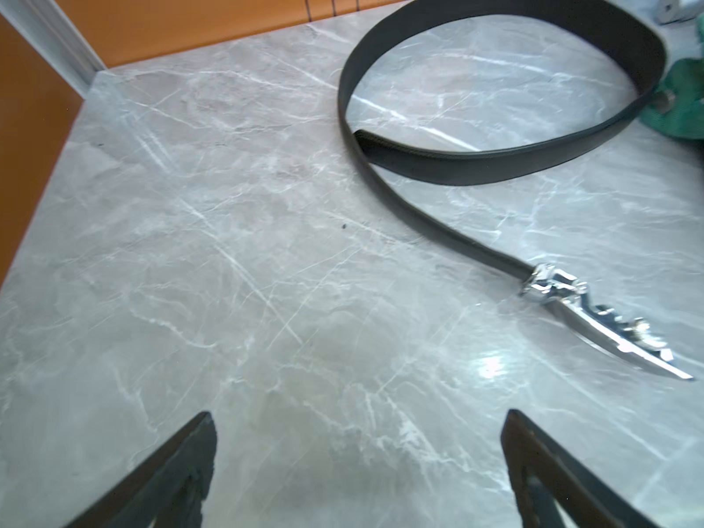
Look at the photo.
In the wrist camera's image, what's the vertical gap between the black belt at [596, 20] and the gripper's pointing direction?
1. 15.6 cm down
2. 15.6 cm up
2
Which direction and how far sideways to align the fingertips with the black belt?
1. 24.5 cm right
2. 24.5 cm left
1
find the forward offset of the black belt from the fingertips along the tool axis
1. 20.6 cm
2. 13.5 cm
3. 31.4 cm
3
